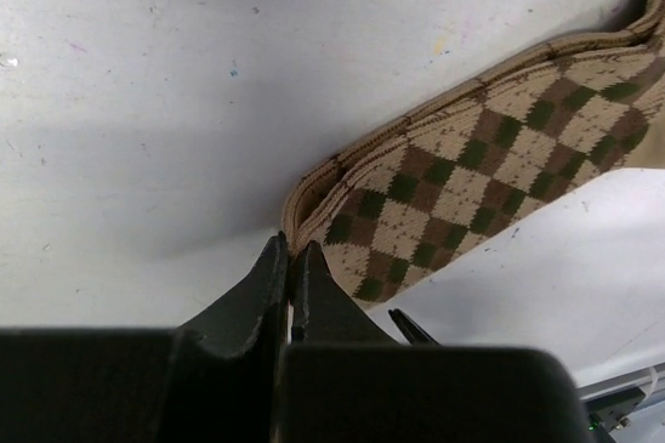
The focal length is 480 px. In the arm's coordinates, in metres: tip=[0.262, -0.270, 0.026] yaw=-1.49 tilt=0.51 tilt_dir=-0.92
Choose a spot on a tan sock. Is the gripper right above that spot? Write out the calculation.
Tan sock: at (587, 104)
Where the gripper would land: (282, 222)
Error right in the image ≈ 0.118 m
Error up in the image ≈ 0.027 m
Image right, in the arm's axes = (cos(yaw), sin(yaw)) = (cos(-1.49), sin(-1.49)) = (0.081, -0.997)
Image up, in the arm's axes = (-sin(yaw), cos(yaw)) = (0.997, 0.081)
Move = error right × image right + error up × image up = 0.118 × (0.081, -0.997) + 0.027 × (0.997, 0.081) = (0.036, -0.115) m
Target = tip + move = (0.262, -0.270) + (0.036, -0.115) = (0.298, -0.385) m
Length of the move = √(0.036² + (-0.115)²) = 0.121 m
Lined up (within 0.02 m)? 0.121 ≥ 0.02, so no
